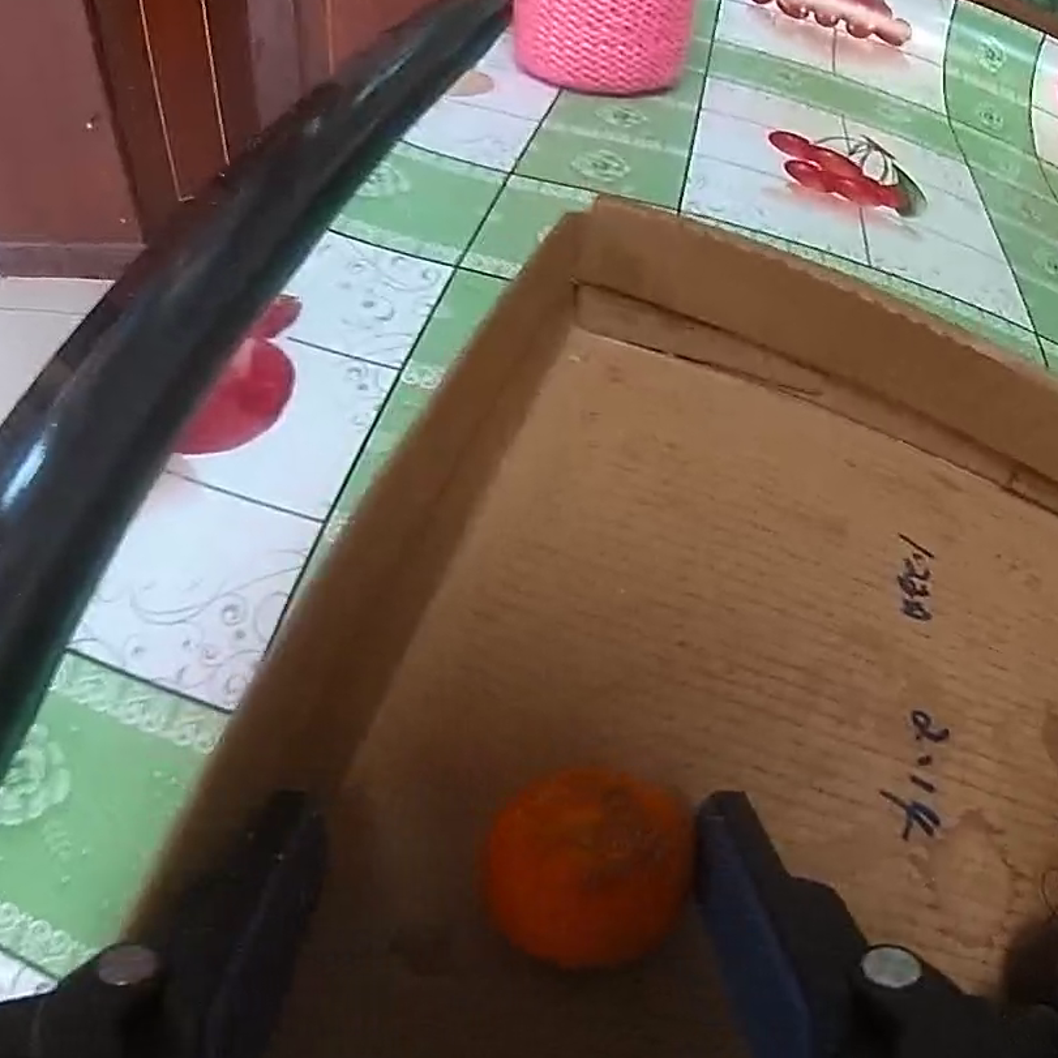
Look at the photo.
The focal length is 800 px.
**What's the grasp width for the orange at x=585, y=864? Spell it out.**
three centimetres

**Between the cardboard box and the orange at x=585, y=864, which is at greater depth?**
the cardboard box

